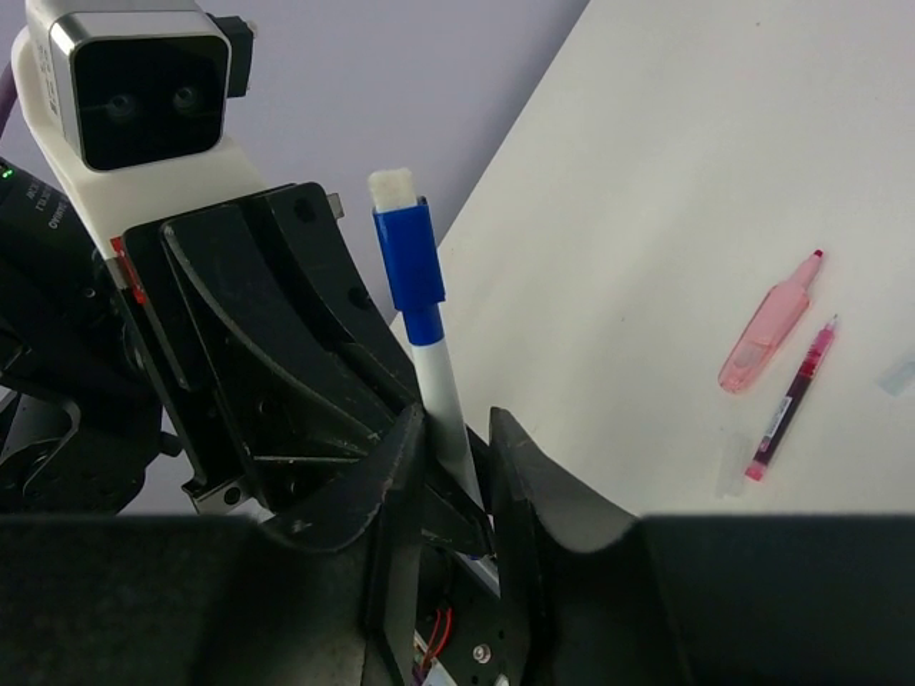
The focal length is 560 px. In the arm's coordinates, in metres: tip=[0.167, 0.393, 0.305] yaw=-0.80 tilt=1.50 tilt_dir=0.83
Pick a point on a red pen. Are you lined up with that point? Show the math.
Red pen: at (818, 350)
Going straight down, the gripper lands at: (456, 422)
Gap right in the picture: about 0.069 m
Gap up in the picture: about 0.138 m
Picture right, in the arm's axes = (cos(yaw), sin(yaw)) = (cos(-0.80), sin(-0.80)) = (0.697, -0.717)
Picture up, in the arm's axes = (-sin(yaw), cos(yaw)) = (0.717, 0.697)
Move = gap right * picture right + gap up * picture up = 0.069 * (0.697, -0.717) + 0.138 * (0.717, 0.697) = (0.147, 0.047) m
New position = tip + move = (0.167, 0.393) + (0.147, 0.047) = (0.314, 0.440) m
Distance to move = sqrt(0.147^2 + 0.047^2) = 0.154 m
Lined up (within 0.02 m)? 0.154 >= 0.02, so no
